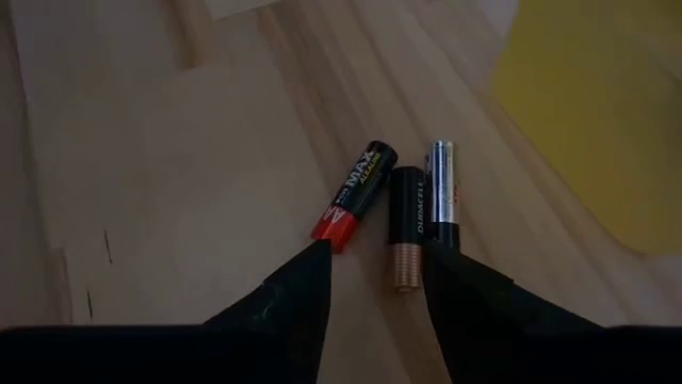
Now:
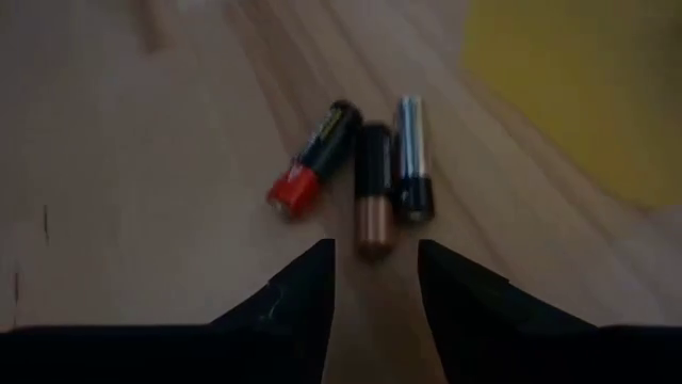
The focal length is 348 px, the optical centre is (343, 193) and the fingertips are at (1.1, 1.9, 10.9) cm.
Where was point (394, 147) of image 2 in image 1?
[427, 192]
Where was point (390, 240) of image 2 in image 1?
[420, 283]
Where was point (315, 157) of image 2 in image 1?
[354, 201]
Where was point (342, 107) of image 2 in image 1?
[379, 149]
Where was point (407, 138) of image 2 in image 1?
[439, 183]
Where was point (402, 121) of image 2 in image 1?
[434, 165]
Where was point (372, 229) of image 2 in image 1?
[405, 273]
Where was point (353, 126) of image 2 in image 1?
[388, 165]
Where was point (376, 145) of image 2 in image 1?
[410, 188]
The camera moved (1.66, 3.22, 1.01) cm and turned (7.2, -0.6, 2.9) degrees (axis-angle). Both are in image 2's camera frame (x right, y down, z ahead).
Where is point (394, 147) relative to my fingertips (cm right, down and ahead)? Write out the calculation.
In image 1: (427, 192)
Lens distortion: small
With the camera's turn undone = (427, 192) rotated by (-7.2, 0.6, -2.9) degrees = (432, 232)
Disparity in y = 232 - 147 = 85 px
Pixels from centre = 232 - 193 = 39 px
Depth = (focal length * move down - pixels from centre * move ahead) / disparity = (348 * 3.22 - 39 * 1.01) / 85 = (1120.56 - 39.39) / 85 = 1081.17 / 85 = 12.7 cm
Right of the camera = (x - centre x) * depth / focal length = (394 - 343) * 12.7 / 348 = 1.9 cm
Down from the camera = (y - centre y) * depth / focal length = (147 - 193) * 12.7 / 348 = -1.7 cm
From the fingertips = (right, down, depth) - fingertips = (1.9, -1.7, 12.7) - (1.1, 1.9, 10.9) = (0.8, -3.6, 1.8) cm
Between the fingers? no
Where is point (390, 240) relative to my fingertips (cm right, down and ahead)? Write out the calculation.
In image 1: (420, 283)
Lens distortion: small
With the camera's turn undone = (420, 283) rotated by (-7.2, 0.6, -2.9) degrees = (433, 327)
Disparity in y = 327 - 240 = 87 px
Pixels from centre = 327 - 193 = 134 px
Depth = (focal length * move down - pixels from centre * move ahead) / disparity = (348 * 3.22 - 134 * 1.01) / 87 = (1120.56 - 135.34) / 87 = 985.22 / 87 = 11.3 cm
Right of the camera = (x - centre x) * depth / focal length = (390 - 343) * 11.3 / 348 = 1.5 cm
Down from the camera = (y - centre y) * depth / focal length = (240 - 193) * 11.3 / 348 = 1.5 cm
From the fingertips = (right, down, depth) - fingertips = (1.5, 1.5, 11.3) - (1.1, 1.9, 10.9) = (0.4, -0.4, 0.4) cm
Between the fingers? yes
